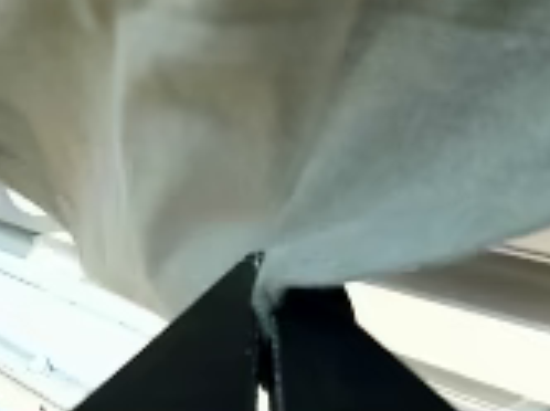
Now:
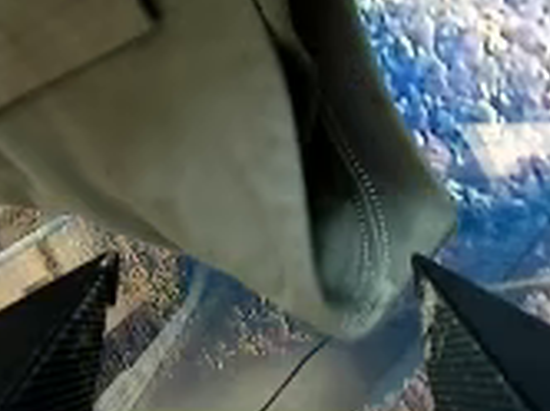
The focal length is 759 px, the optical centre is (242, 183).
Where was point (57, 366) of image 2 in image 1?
on the gripper
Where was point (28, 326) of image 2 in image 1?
on the gripper
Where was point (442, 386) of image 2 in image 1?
on the gripper
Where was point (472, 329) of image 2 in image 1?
on the gripper
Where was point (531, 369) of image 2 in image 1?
on the gripper
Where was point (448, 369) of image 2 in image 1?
on the gripper
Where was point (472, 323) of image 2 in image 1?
on the gripper
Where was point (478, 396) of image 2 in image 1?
on the gripper
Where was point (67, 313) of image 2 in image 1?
on the gripper
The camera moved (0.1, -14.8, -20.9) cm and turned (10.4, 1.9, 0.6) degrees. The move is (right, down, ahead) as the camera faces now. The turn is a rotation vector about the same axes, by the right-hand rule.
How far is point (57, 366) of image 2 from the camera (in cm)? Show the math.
Match in image 1: it moves with the camera, so can't triangulate
Depth by eye ≈ 13.1 cm
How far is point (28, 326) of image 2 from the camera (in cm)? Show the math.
Match in image 1: it moves with the camera, so can't triangulate
Depth by eye ≈ 12.7 cm
